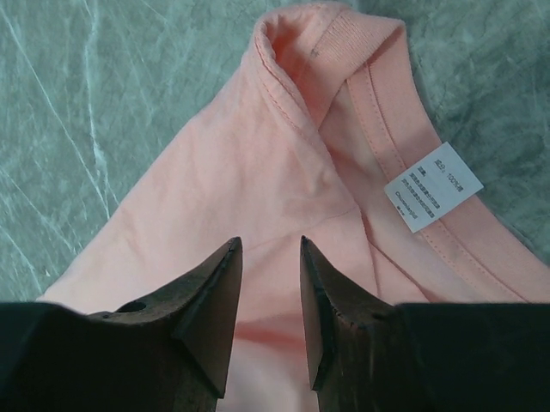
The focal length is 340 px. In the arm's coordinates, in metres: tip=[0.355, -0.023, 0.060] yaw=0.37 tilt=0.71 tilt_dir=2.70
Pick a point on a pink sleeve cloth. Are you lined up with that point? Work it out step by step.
Pink sleeve cloth: pixel (290, 156)
Spot straight below the gripper: (307, 217)
Error right in the picture ≈ -0.006 m
Error up in the picture ≈ 0.034 m
Picture right, in the arm's axes = (cos(yaw), sin(yaw)) = (cos(0.37), sin(0.37)) = (0.932, 0.362)
Picture up, in the arm's axes = (-sin(yaw), cos(yaw)) = (-0.362, 0.932)
Move = error right × picture right + error up × picture up = -0.006 × (0.932, 0.362) + 0.034 × (-0.362, 0.932) = (-0.018, 0.030) m
Goal = tip + move = (0.355, -0.023) + (-0.018, 0.030) = (0.337, 0.007) m
Length of the move = √((-0.018)² + 0.030²) = 0.035 m
Lined up (within 0.02 m)? 0.035 ≥ 0.02, so no
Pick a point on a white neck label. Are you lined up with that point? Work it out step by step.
White neck label: pixel (440, 182)
Spot straight below the gripper: (307, 217)
Error right in the picture ≈ 0.060 m
Error up in the picture ≈ 0.028 m
Picture right, in the arm's axes = (cos(yaw), sin(yaw)) = (cos(0.37), sin(0.37)) = (0.932, 0.362)
Picture up, in the arm's axes = (-sin(yaw), cos(yaw)) = (-0.362, 0.932)
Move = error right × picture right + error up × picture up = 0.060 × (0.932, 0.362) + 0.028 × (-0.362, 0.932) = (0.046, 0.048) m
Goal = tip + move = (0.355, -0.023) + (0.046, 0.048) = (0.401, 0.025) m
Length of the move = √(0.046² + 0.048²) = 0.066 m
Lined up (within 0.02 m)? 0.066 ≥ 0.02, so no
